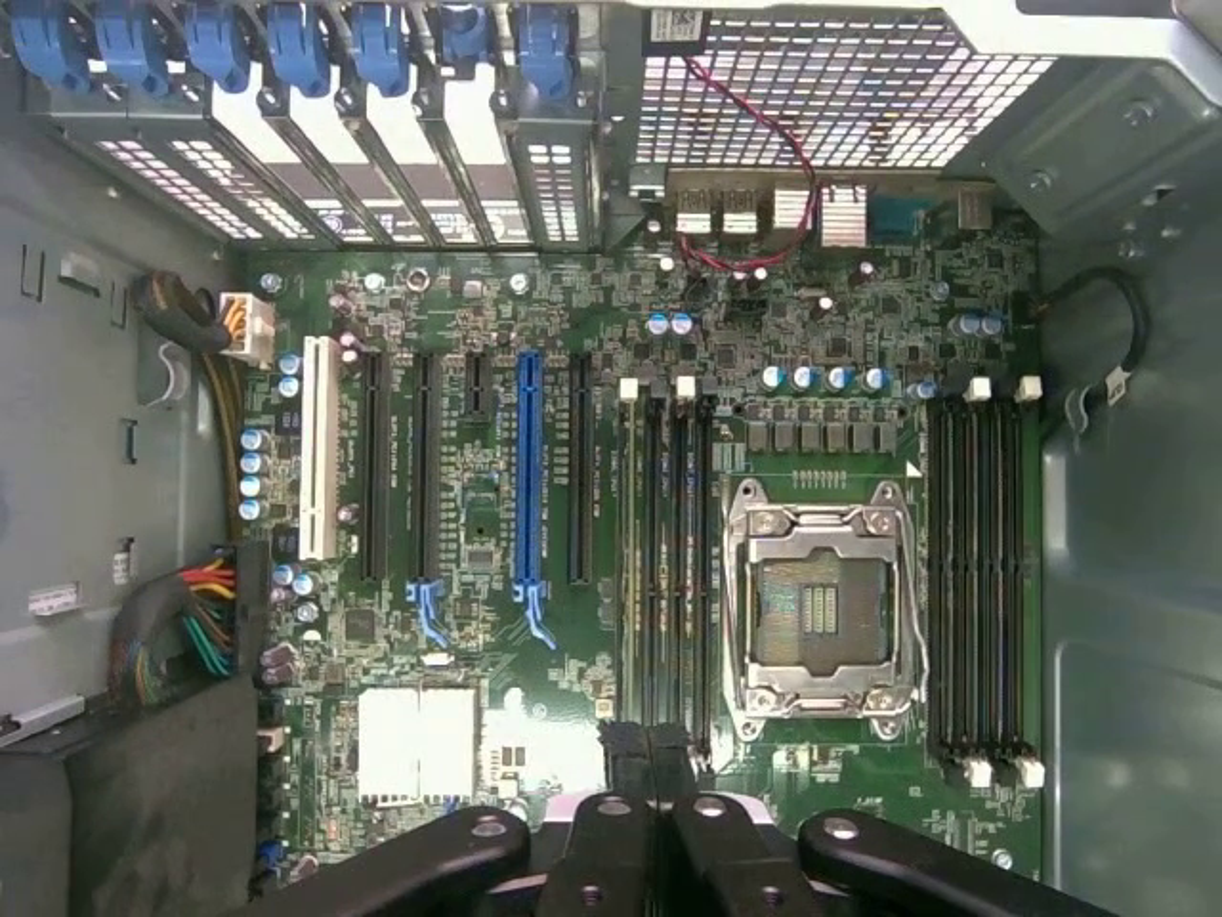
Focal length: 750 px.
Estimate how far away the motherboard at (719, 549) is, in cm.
30.2
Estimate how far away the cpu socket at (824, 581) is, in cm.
29.6
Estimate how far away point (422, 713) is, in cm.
29.0
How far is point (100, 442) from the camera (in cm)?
22.9
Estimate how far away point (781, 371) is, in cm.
29.6
